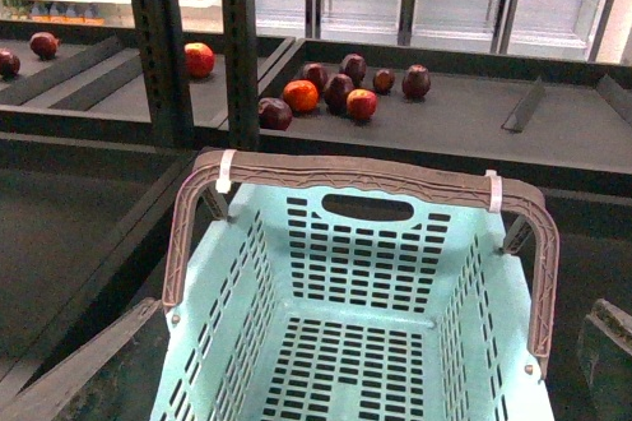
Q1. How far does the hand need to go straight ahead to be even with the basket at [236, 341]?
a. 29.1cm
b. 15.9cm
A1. a

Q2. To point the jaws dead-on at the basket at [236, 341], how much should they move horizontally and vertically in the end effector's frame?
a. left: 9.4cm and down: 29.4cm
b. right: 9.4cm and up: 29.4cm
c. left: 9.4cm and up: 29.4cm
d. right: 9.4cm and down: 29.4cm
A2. a

